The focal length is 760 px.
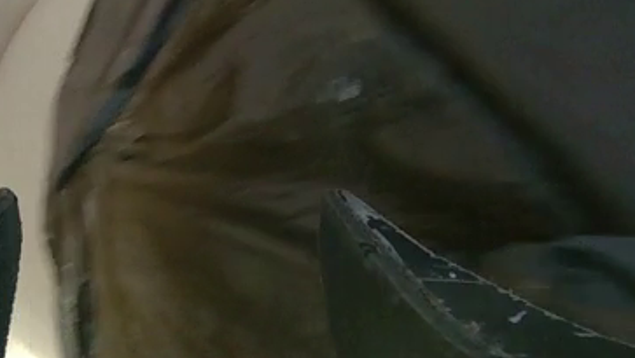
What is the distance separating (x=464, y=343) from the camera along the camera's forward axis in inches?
3.35

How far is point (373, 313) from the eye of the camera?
0.116m

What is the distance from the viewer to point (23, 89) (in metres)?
0.275

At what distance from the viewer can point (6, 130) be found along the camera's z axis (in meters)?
0.273

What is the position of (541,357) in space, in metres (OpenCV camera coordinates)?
(0.021, 0.017, 0.080)

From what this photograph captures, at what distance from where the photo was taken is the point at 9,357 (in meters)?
0.310

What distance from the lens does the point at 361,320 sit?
12.2 cm

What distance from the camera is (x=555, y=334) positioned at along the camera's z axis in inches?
3.54

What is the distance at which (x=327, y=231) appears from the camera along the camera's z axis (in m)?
0.144

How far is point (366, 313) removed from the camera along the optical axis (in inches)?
4.69
